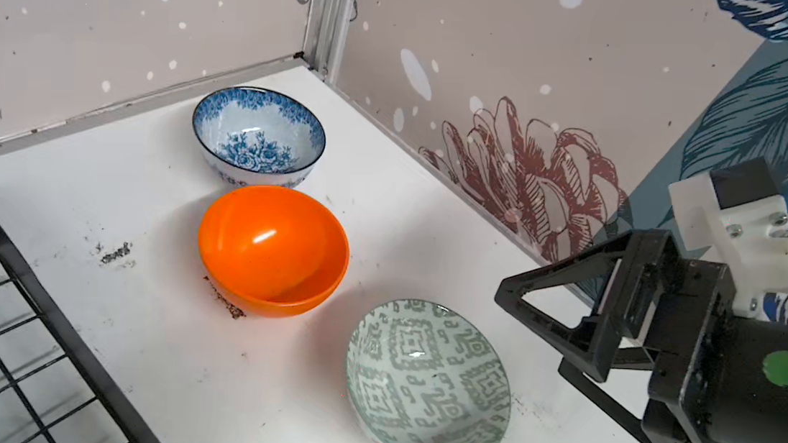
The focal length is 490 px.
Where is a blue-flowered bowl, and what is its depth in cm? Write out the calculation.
Location: (261, 136)
Edge pixels: (196, 135), (325, 137)
Apparent span = sqrt((325 - 196)^2 + (137 - 135)^2) = 129 px
True span: about 11.9 cm
Depth = focal length * true span / apparent span = 490 * 11.9 / 129 = 45.2 cm
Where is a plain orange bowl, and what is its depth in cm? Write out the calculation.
Location: (275, 247)
Edge pixels: (200, 251), (349, 251)
Apparent span = 349 - 200 = 149 px
True span: about 11.3 cm
Depth = focal length * true span / apparent span = 490 * 11.3 / 149 = 37.2 cm
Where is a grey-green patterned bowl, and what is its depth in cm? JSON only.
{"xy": [424, 370], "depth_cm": 38.3}
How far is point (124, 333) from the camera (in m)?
0.354
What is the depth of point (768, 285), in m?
0.246
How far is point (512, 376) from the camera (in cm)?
42.0
